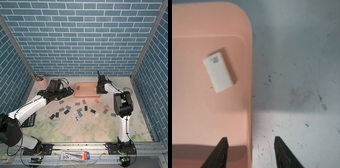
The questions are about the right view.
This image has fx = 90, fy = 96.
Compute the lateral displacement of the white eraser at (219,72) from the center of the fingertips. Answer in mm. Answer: For the white eraser at (219,72): 40 mm to the left.
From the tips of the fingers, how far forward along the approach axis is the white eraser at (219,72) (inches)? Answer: 2.3 in.
